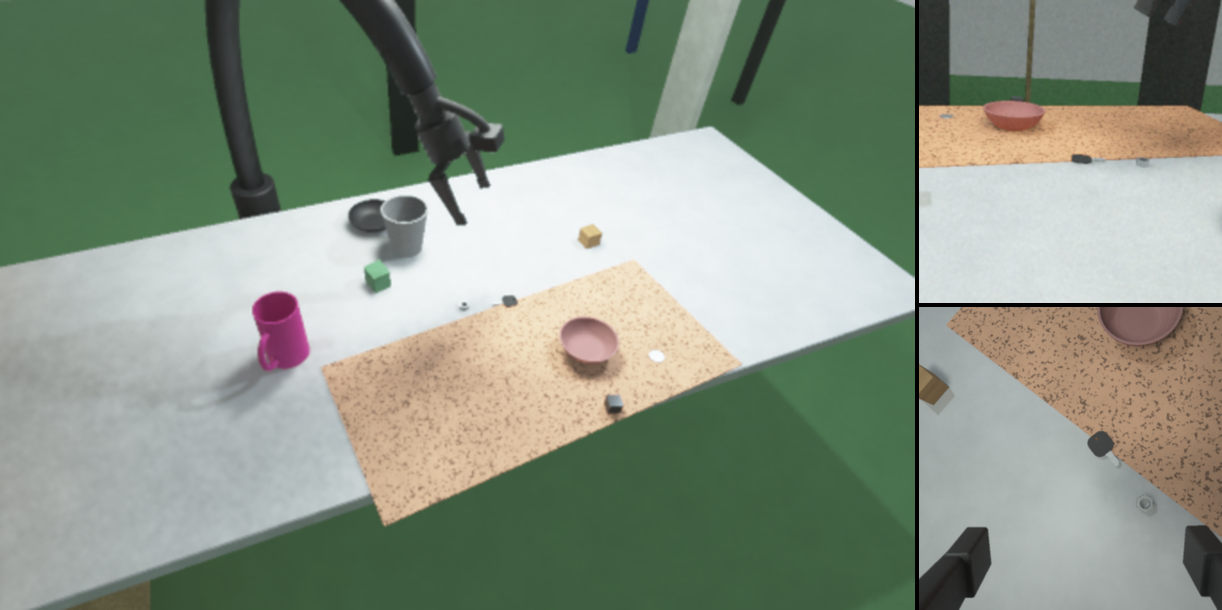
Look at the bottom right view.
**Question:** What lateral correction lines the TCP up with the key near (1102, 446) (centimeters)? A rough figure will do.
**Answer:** 2 cm right

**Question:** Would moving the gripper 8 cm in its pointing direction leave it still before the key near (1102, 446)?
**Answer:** yep

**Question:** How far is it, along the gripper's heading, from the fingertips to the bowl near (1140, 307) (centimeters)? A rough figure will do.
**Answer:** 25 cm

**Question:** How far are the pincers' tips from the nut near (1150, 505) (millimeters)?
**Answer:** 184 mm

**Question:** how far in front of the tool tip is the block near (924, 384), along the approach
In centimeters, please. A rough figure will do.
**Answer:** 22 cm

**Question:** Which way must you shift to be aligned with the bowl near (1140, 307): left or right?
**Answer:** right

